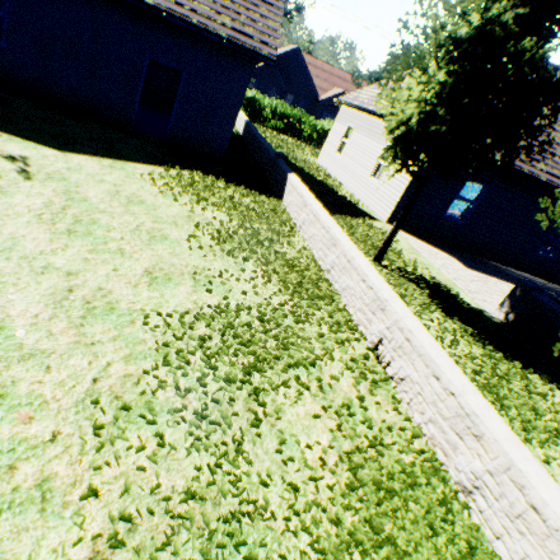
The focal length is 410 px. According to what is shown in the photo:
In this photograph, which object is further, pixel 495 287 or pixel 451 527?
pixel 495 287

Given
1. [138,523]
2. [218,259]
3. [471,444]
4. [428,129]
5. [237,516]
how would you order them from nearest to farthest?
[138,523]
[237,516]
[471,444]
[218,259]
[428,129]

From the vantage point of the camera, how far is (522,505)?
3.86 meters

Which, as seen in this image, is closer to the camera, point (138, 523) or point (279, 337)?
point (138, 523)

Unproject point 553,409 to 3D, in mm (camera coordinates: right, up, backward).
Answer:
(4664, -2279, -7549)

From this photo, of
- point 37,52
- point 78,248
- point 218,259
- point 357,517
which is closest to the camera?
point 357,517

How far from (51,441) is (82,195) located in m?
5.46

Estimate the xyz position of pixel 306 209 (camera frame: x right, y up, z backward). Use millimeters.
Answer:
(596, 1773, -10817)

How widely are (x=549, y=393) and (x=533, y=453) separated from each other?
281 centimetres

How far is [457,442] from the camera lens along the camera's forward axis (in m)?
4.66

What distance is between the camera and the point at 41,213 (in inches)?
236

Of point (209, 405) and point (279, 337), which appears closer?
point (209, 405)

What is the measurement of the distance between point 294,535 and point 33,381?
8.41 feet

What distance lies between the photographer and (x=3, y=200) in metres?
5.83

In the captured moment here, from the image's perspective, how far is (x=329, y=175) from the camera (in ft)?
71.3

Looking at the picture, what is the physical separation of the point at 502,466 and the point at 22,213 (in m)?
6.82

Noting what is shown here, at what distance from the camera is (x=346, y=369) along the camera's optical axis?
226 inches

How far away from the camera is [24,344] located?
361 cm

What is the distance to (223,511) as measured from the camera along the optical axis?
10.0 feet

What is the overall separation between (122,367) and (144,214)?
4394 mm

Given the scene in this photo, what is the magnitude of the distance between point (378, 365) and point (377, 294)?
1217 mm

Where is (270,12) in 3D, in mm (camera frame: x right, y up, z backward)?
(-421, 8483, -13785)

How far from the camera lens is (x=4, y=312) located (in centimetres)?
385
